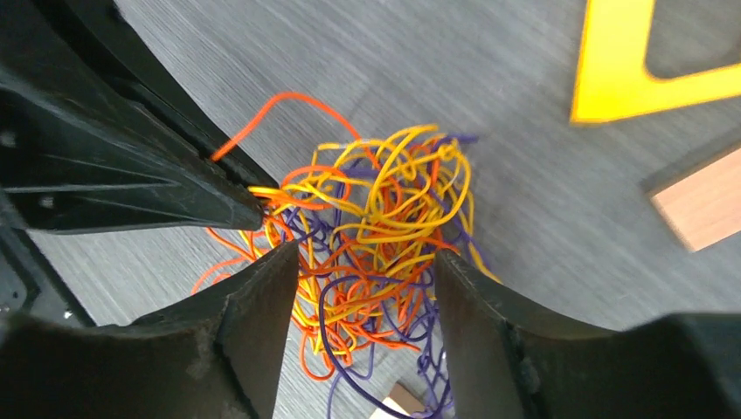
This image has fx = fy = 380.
- fingertips to the wooden block @ (698, 204) along approach axis (millimetres): 7
- lateral move to align with the wooden block @ (698, 204) (millimetres; use signs: + is left): -123
